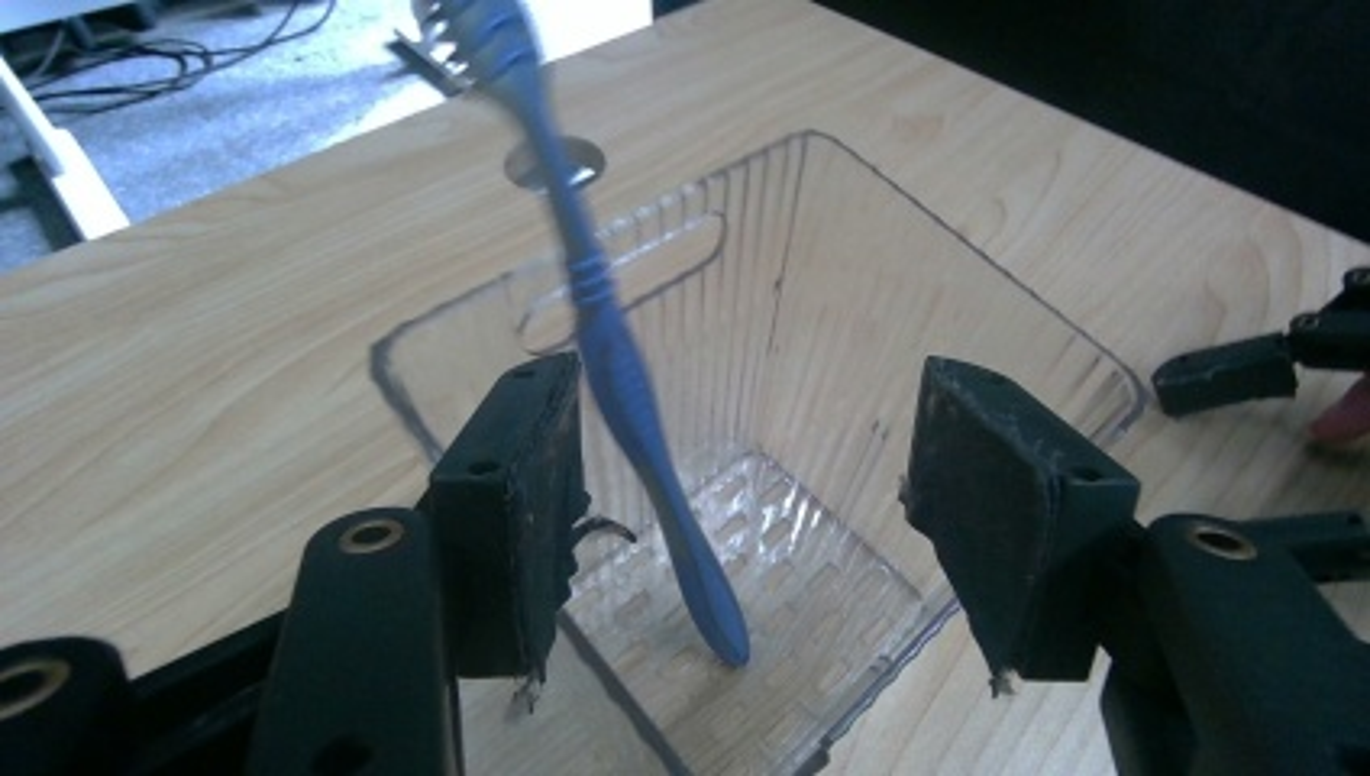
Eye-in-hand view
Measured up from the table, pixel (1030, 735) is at 0.00 m.
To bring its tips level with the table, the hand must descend 0.11 m.
